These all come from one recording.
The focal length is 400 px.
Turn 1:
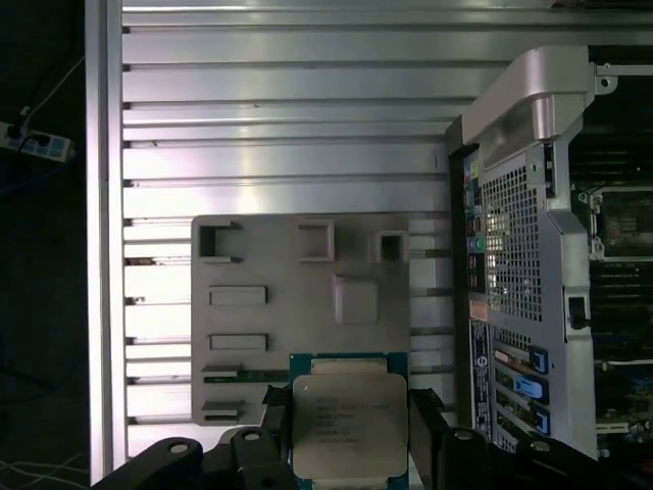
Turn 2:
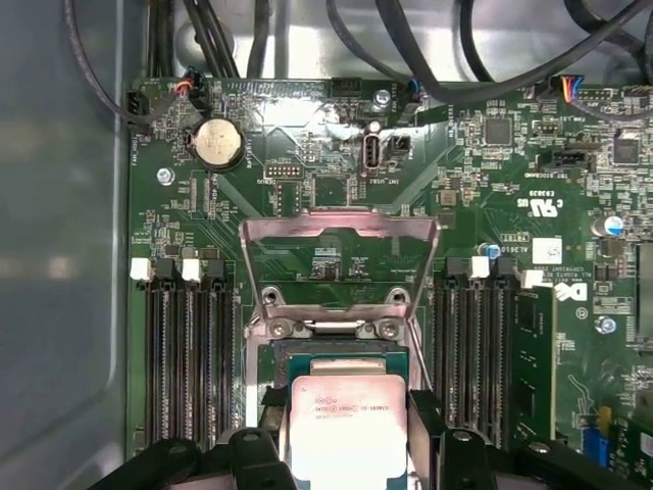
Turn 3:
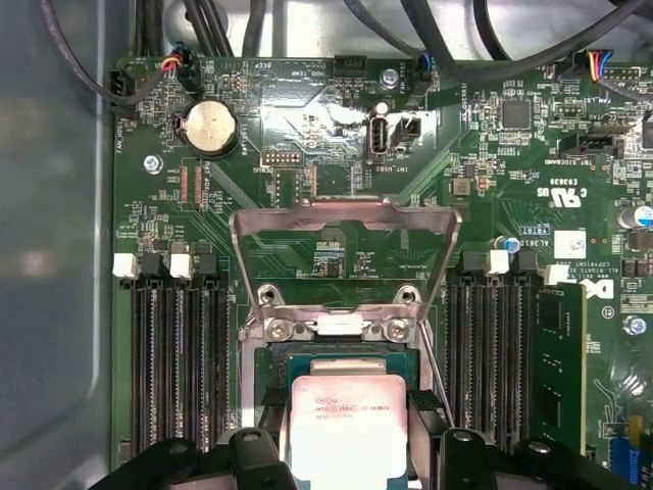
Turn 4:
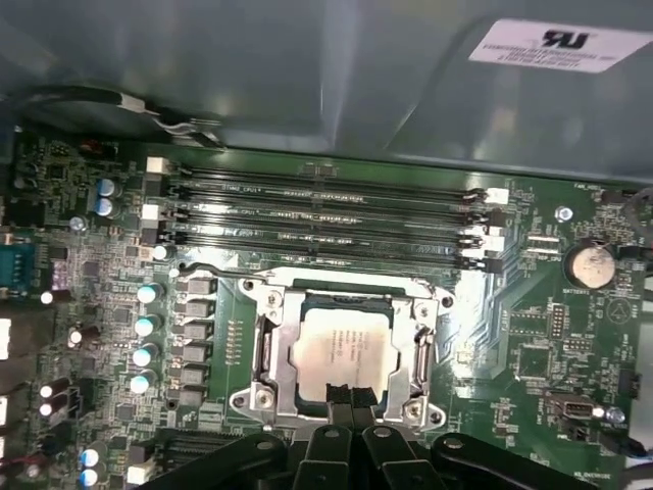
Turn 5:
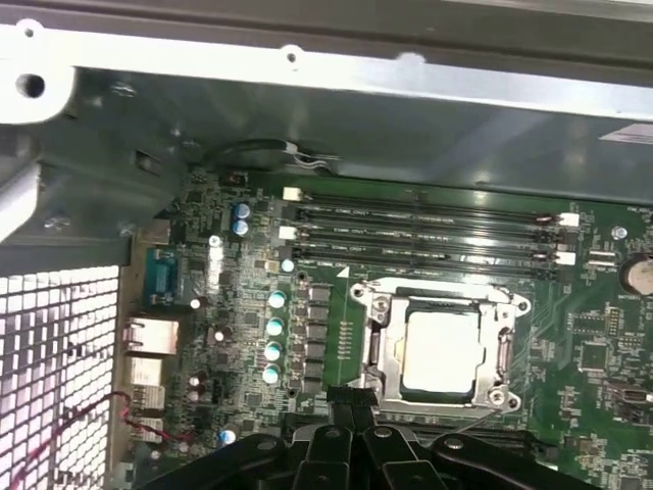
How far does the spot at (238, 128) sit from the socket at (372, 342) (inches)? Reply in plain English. Measured point to point, the socket at (372, 342) and the spot at (238, 128) are 5.3 in apart.
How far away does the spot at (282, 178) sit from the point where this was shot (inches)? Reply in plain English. The distance from the camera to the spot at (282, 178) is 9.0 in.
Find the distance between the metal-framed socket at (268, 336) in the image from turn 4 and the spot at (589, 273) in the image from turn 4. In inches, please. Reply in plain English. The direct distance between the metal-framed socket at (268, 336) in the image from turn 4 and the spot at (589, 273) in the image from turn 4 works out to 6.1 in.
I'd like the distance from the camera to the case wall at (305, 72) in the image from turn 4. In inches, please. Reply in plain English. The case wall at (305, 72) in the image from turn 4 sits 4.5 in from the camera.
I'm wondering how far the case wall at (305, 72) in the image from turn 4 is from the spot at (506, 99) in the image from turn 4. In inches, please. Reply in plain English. The direct distance between the spot at (506, 99) in the image from turn 4 and the case wall at (305, 72) in the image from turn 4 works out to 2.2 in.
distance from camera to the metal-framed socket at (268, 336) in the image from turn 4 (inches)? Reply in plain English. The metal-framed socket at (268, 336) in the image from turn 4 has a depth from the camera of 7.4 in.
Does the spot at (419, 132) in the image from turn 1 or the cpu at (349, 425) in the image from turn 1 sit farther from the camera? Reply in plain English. Of the spot at (419, 132) in the image from turn 1 and the cpu at (349, 425) in the image from turn 1, the more remote from the camera is the spot at (419, 132) in the image from turn 1.
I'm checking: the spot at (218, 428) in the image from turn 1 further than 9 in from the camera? yep
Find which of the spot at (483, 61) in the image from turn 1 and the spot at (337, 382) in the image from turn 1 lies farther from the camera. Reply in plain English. As for the spot at (483, 61) in the image from turn 1 and the spot at (337, 382) in the image from turn 1, the farther away is the spot at (483, 61) in the image from turn 1.
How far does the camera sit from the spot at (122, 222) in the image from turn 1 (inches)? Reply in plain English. The distance between the camera and the spot at (122, 222) in the image from turn 1 comes out to 16.0 in.
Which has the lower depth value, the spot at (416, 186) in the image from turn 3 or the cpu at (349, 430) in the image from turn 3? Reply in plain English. Of the spot at (416, 186) in the image from turn 3 and the cpu at (349, 430) in the image from turn 3, nearest the camera position is the cpu at (349, 430) in the image from turn 3.
